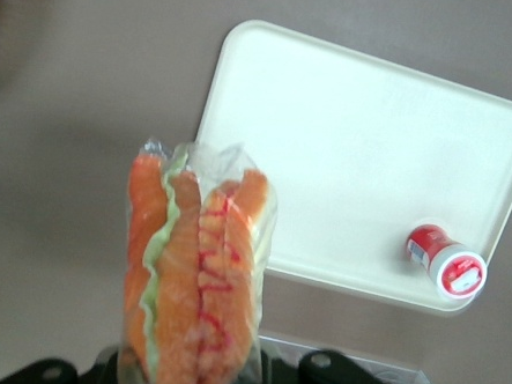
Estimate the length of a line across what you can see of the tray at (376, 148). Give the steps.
Actual size ≈ 37.9 cm
Edge pixels: (200, 125), (505, 223)
Size in pixels = sqrt((505 - 200)^2 + (223 - 125)^2) = 320 px
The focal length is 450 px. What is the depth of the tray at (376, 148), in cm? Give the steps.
Depth = focal length * actual size / size in pixels = 450 * 37.9 / 320 = 53.3 cm
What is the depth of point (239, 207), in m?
0.115
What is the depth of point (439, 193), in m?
0.519
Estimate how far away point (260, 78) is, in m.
0.477
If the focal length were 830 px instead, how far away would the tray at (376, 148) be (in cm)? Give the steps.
Depth = focal length * actual size / size in pixels = 830 * 37.9 / 320 = 98.3 cm
